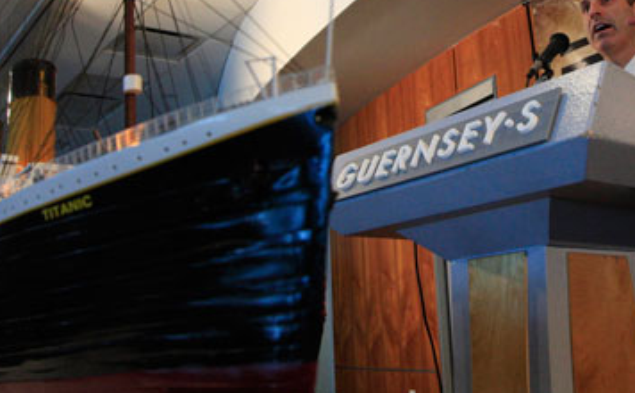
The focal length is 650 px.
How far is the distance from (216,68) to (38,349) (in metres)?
4.90

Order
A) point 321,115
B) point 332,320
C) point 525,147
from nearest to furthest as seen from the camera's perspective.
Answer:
1. point 321,115
2. point 525,147
3. point 332,320

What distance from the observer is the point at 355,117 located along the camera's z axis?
4.75 m

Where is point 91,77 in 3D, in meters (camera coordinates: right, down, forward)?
(-2.02, -1.07, 5.70)

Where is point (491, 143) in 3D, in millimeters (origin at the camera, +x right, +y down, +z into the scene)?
(211, -65, 788)

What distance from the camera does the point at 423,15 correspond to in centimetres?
335

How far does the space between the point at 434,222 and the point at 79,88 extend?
533 cm

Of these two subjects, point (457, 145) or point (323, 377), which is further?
point (323, 377)

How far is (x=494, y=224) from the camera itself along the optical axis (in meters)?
0.88

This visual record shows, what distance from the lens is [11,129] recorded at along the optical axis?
1.51m

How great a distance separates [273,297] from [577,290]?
435 mm

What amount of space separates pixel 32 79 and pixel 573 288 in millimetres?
1246

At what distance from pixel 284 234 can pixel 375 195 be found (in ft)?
1.10

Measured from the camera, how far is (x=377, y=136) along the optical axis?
4308 millimetres

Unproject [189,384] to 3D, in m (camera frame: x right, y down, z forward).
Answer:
(-0.13, 0.19, 0.66)

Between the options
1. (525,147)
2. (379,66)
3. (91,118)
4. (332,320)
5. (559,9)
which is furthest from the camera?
(91,118)

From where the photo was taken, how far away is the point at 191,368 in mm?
657

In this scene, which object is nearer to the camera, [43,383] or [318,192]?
[318,192]

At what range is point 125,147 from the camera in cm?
73

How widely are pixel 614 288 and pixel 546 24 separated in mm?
2378

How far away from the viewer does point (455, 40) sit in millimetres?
3605

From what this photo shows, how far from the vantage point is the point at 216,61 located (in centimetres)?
536
